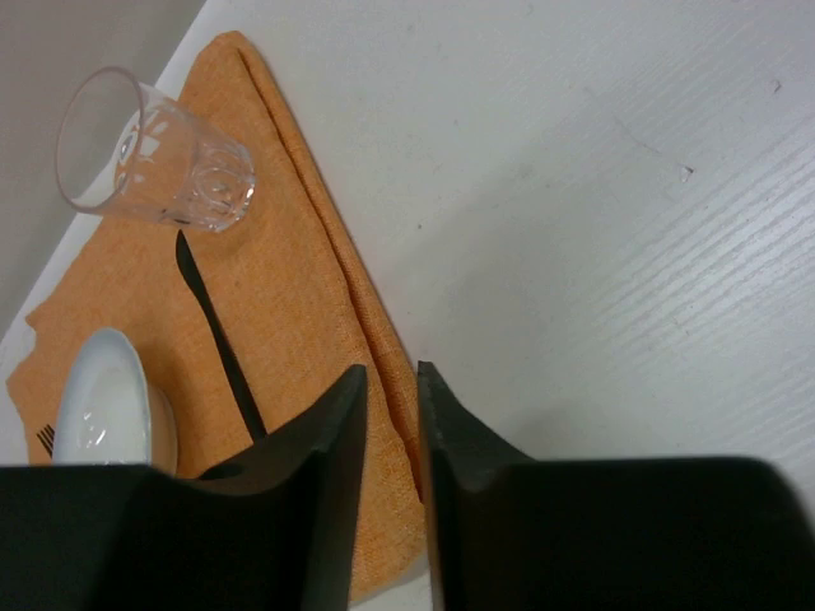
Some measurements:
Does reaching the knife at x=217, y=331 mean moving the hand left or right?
Left
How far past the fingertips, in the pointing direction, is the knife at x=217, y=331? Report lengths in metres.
0.12 m
